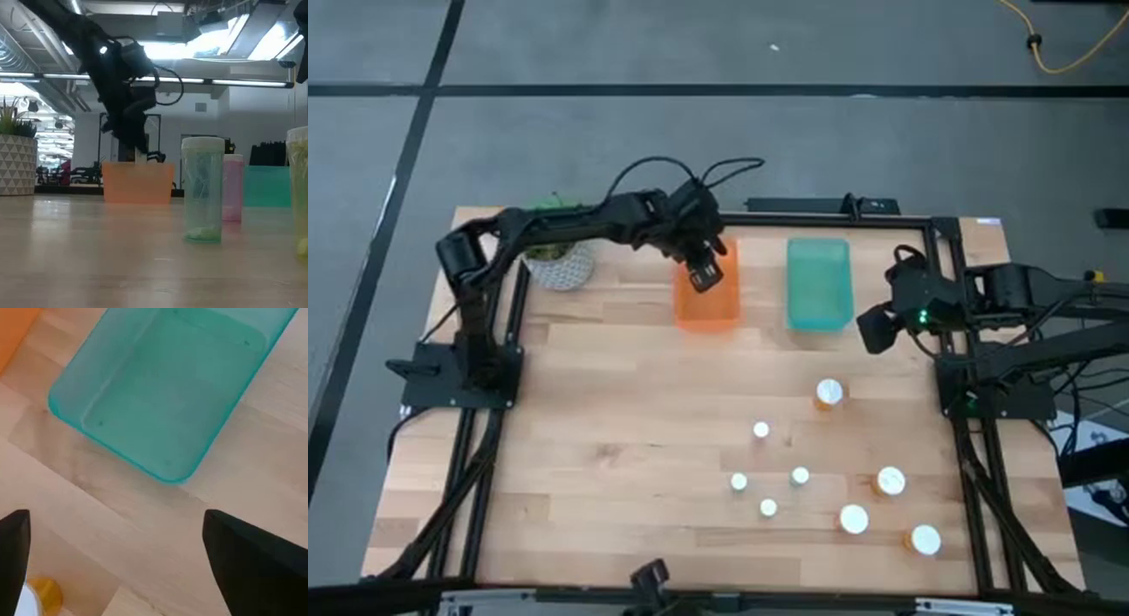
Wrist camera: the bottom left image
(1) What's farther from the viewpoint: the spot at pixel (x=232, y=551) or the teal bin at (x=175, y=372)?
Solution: The teal bin at (x=175, y=372)
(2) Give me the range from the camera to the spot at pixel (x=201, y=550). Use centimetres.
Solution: Approx. 29.2cm
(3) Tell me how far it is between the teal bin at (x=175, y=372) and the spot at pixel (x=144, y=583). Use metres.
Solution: Approx. 0.194m
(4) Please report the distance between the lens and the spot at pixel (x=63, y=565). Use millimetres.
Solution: Approx. 293mm
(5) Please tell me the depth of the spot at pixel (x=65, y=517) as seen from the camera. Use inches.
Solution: Approx. 12.0in
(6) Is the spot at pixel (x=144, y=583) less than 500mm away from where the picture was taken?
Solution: Yes
